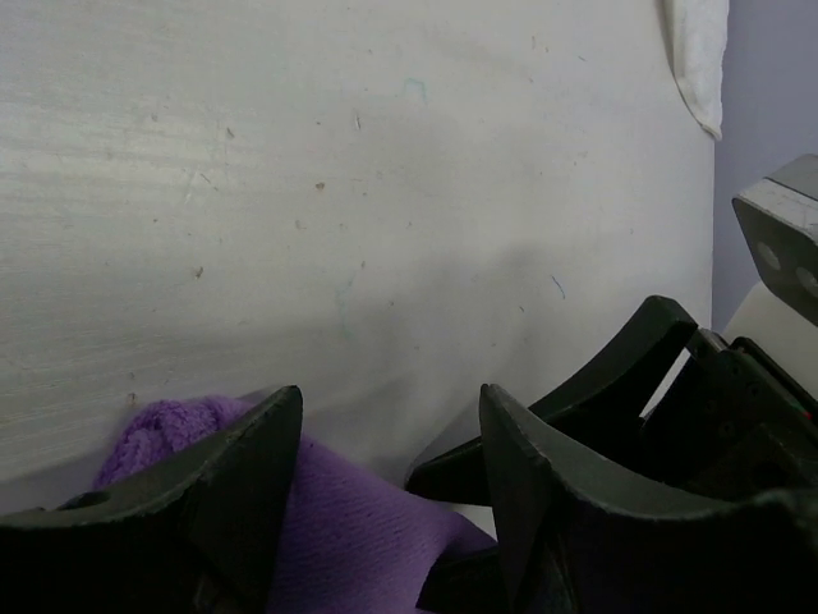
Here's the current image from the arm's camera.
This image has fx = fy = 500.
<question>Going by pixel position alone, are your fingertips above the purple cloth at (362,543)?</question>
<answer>yes</answer>
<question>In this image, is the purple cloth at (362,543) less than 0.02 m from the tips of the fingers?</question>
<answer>no</answer>
